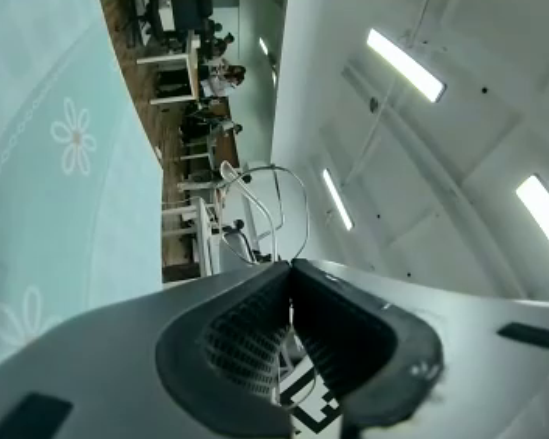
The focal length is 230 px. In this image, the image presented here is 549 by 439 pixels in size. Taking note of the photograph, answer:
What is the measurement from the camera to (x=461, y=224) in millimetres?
2440

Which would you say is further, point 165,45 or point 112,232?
point 165,45

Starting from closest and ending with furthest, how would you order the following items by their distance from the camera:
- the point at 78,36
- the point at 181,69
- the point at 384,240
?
the point at 78,36, the point at 181,69, the point at 384,240

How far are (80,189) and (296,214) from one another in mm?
4998

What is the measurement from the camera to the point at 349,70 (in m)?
3.23

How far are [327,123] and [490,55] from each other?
341.7 centimetres

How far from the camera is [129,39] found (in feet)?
6.25

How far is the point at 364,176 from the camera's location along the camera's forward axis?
410.8 centimetres

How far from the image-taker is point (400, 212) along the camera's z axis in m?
3.53

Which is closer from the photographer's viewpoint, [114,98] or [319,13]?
[114,98]

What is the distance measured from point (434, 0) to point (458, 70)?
3.187 feet

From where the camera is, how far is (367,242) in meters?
4.52

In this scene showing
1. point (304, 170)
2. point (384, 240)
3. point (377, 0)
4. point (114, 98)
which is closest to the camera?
point (114, 98)

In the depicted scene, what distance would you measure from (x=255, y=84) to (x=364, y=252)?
4386 mm

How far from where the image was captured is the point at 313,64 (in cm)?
326.4

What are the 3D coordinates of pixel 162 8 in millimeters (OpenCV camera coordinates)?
(-1238, -2088, 1661)

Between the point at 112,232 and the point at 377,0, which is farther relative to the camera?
the point at 377,0

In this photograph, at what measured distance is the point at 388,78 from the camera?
2.75 m

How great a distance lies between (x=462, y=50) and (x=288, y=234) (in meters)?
4.48

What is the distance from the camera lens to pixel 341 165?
4501 mm

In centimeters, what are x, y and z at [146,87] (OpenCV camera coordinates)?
(-178.6, -167.9, 262.7)

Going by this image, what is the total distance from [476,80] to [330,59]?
236.0 centimetres

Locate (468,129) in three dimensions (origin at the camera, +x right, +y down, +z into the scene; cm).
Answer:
(220.0, -86.7, 202.0)
